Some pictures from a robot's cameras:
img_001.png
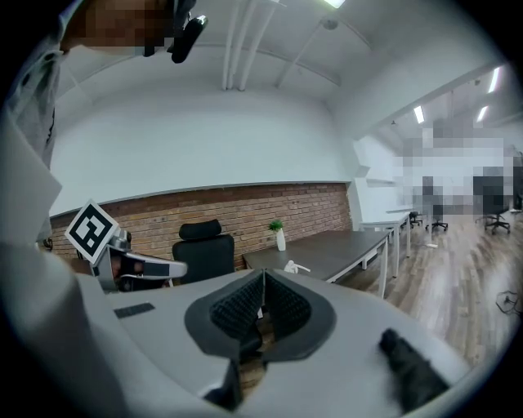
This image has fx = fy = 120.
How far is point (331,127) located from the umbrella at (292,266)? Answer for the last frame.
2.43 metres.
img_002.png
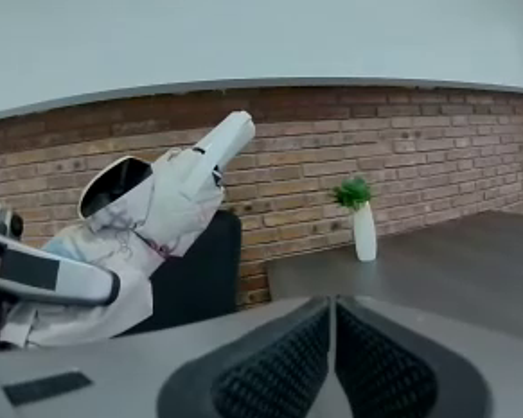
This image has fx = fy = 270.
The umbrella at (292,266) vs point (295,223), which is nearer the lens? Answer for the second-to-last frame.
The umbrella at (292,266).
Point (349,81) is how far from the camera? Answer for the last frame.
0.97 metres.
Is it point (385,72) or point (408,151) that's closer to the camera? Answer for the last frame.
Point (385,72).
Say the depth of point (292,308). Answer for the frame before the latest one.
0.07 metres.
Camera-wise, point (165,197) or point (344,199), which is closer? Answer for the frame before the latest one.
Point (165,197).
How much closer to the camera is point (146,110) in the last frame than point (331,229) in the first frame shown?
0.61 metres.
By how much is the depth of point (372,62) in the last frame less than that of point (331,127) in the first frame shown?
0.92 metres.
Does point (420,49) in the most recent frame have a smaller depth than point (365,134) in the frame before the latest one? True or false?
True.
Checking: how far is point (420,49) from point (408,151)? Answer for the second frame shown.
0.48 metres.
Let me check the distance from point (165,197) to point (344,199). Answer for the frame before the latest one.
2.47 metres.
